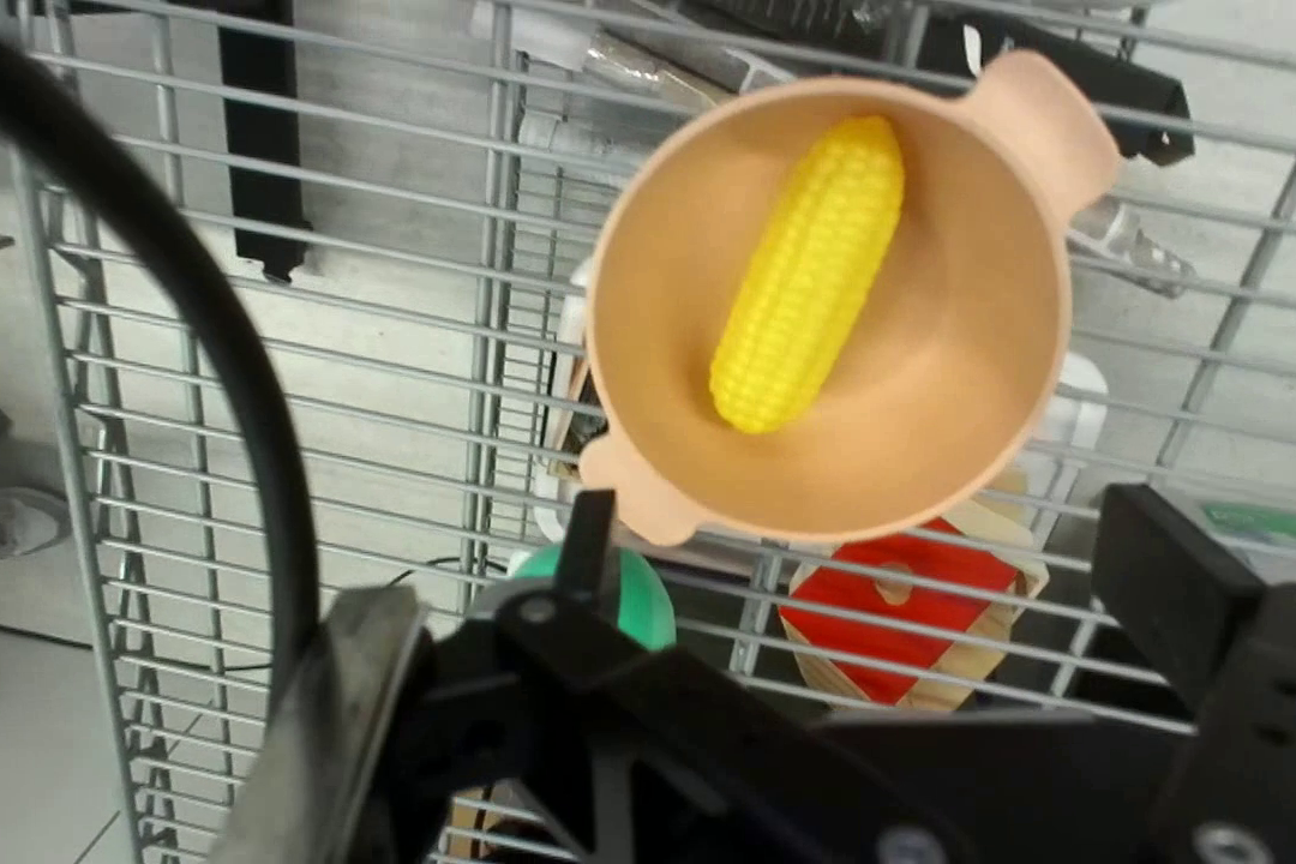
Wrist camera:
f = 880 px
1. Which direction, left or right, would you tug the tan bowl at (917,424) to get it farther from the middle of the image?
Right.
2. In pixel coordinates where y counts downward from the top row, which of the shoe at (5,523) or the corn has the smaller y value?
The corn.
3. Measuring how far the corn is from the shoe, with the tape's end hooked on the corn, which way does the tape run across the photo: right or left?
Left.
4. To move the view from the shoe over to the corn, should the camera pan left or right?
Right.
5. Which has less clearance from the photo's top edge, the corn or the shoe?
The corn.
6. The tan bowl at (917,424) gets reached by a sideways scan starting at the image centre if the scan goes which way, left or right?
Right.
